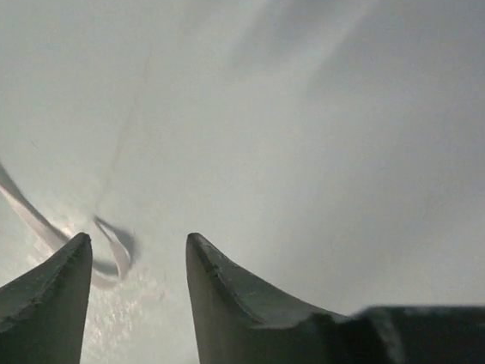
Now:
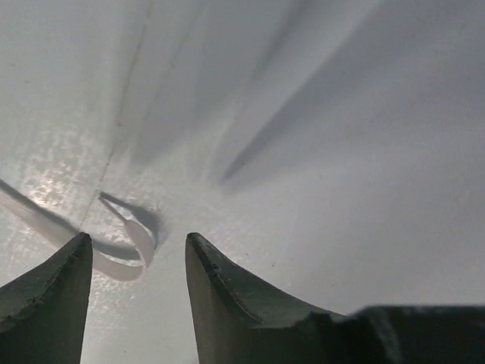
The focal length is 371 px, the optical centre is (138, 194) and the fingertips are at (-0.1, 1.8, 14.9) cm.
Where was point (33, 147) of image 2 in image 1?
[54, 178]
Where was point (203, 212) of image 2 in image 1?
[169, 236]
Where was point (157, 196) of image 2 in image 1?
[135, 221]
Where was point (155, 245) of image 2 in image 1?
[130, 264]
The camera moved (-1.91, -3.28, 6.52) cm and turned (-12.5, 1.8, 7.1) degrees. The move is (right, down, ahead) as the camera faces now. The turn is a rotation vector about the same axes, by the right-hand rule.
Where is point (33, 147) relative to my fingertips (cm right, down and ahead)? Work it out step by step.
Same point in image 1: (54, 178)
Lens distortion: small
Without the rotation = (54, 178) rotated by (12.5, -1.8, -7.1) degrees = (32, 106)
Parallax in y = 106 - 147 = -41 px
Pixels from centre = 106 - 194 = -88 px
Depth = (focal length * move down - pixels from centre * move ahead) / parallax = (371 * (-3.28) - (-88) * 6.52) / (-41) = (-1216.88 - (-573.76)) / (-41) = -643.12 / (-41) = 15.7 cm
Right of the camera = (x - centre x) * depth / focal length = (33 - 138) * 15.7 / 371 = -4.4 cm
Down from the camera = (y - centre y) * depth / focal length = (147 - 194) * 15.7 / 371 = -2.0 cm
Offset = (right, down, depth) - fingertips = (-4.4, -2.0, 15.7) - (-0.1, 1.8, 14.9) = (-4.3, -3.8, 0.8) cm
Between the fingers? no
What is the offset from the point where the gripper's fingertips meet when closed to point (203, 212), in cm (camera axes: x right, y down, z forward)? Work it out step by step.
Same point in image 1: (169, 236)
Lens distortion: small
Without the rotation = (169, 236) rotated by (12.5, -1.8, -7.1) degrees = (157, 152)
Parallax in y = 152 - 212 = -60 px
Pixels from centre = 152 - 194 = -42 px
Depth = (focal length * move down - pixels from centre * move ahead) / parallax = (371 * (-3.28) - (-42) * 6.52) / (-60) = (-1216.88 - (-273.84)) / (-60) = -943.04 / (-60) = 15.7 cm
Right of the camera = (x - centre x) * depth / focal length = (203 - 138) * 15.7 / 371 = 2.8 cm
Down from the camera = (y - centre y) * depth / focal length = (212 - 194) * 15.7 / 371 = 0.8 cm
Offset = (right, down, depth) - fingertips = (2.8, 0.8, 15.7) - (-0.1, 1.8, 14.9) = (2.9, -1.0, 0.8) cm
Between the fingers? maybe
